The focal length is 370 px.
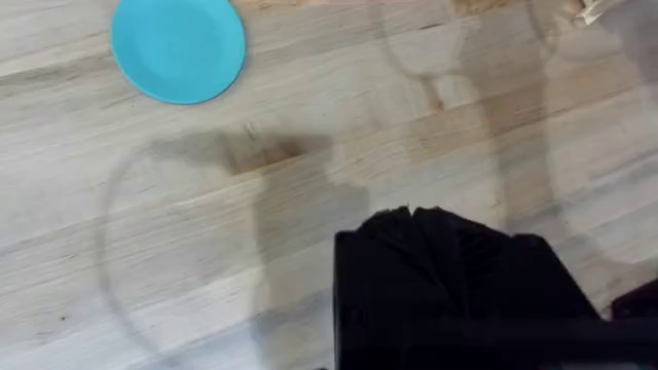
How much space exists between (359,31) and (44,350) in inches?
16.44

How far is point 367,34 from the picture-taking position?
38.7cm

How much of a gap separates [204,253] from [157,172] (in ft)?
0.285

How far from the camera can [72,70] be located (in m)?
0.327

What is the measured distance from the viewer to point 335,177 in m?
0.384

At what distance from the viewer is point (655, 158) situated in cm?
47.9

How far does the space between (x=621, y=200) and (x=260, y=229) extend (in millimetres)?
447

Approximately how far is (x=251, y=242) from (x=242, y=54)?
17.8 centimetres

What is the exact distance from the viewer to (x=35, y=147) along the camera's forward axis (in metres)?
0.322

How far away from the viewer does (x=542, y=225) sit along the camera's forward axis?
443mm

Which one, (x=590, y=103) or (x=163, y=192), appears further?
(x=590, y=103)

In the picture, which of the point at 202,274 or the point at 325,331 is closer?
the point at 202,274

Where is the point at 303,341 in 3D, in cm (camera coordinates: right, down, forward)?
(-2.3, 15.5, 38.1)

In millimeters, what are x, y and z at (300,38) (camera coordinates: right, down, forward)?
(-25, -149, 372)

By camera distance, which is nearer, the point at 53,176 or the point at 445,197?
the point at 53,176

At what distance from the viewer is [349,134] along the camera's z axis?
386mm

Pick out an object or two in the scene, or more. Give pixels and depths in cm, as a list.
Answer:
- teal plate (177, 46): 34.2 cm

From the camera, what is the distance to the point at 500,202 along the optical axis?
42.8 centimetres
